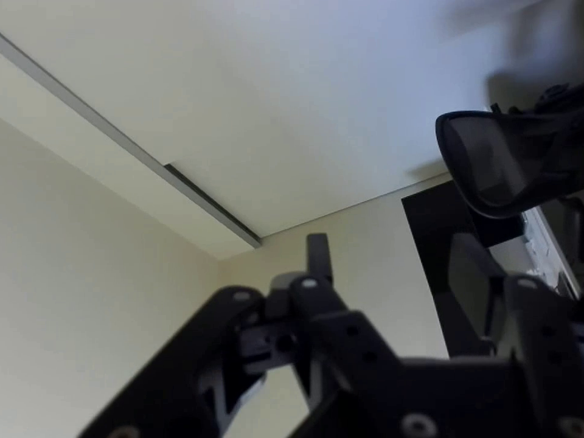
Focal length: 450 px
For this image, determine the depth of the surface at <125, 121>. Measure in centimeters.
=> 222.4
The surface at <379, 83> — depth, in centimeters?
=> 206.5
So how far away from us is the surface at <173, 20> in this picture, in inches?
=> 70.3
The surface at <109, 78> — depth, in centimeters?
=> 200.6
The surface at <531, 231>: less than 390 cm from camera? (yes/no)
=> Yes.
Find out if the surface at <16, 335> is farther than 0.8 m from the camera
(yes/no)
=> Yes.
